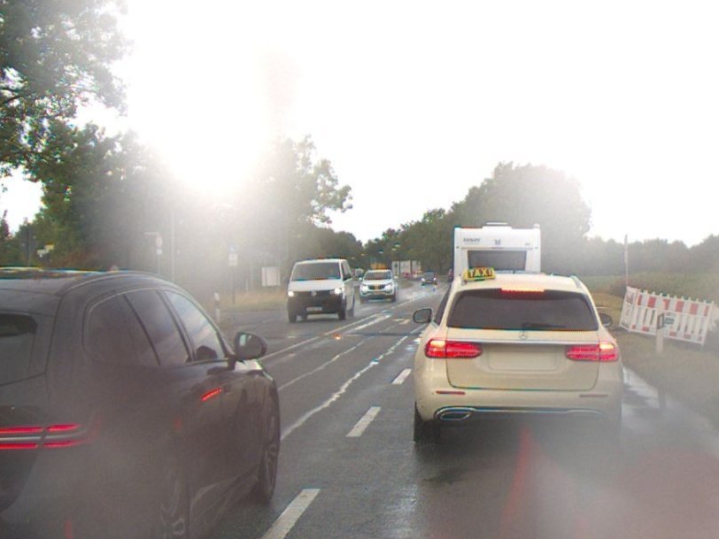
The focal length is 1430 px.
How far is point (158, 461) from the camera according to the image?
5.13 m

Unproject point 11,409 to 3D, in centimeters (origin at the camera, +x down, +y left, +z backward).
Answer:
(46, 118, -506)

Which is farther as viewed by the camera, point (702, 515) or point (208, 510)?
point (702, 515)

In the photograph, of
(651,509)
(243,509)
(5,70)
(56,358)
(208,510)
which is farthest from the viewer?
(5,70)

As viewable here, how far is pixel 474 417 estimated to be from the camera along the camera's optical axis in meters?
11.6

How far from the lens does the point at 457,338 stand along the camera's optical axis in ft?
38.4

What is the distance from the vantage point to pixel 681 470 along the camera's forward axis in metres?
11.2

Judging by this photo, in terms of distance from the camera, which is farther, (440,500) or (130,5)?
(130,5)

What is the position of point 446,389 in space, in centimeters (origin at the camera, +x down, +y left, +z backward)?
(94, -71, -1168)

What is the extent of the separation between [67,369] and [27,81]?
3651 centimetres

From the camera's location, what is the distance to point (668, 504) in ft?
30.7

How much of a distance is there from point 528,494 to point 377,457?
2324 millimetres

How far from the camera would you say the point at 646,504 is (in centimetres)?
957

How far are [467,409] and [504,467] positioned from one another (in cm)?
55

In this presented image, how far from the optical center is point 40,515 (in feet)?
16.6

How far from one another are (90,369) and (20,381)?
23 centimetres

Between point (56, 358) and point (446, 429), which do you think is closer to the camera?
point (56, 358)

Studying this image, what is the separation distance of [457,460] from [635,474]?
147 centimetres

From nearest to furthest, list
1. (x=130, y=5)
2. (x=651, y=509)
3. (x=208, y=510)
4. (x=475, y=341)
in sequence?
(x=208, y=510), (x=651, y=509), (x=475, y=341), (x=130, y=5)

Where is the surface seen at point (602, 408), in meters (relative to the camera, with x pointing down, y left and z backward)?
(1.08, -1.98, -11.54)

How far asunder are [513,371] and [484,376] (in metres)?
0.24

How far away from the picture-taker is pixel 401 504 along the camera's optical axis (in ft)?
30.9

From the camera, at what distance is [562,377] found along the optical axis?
1159cm
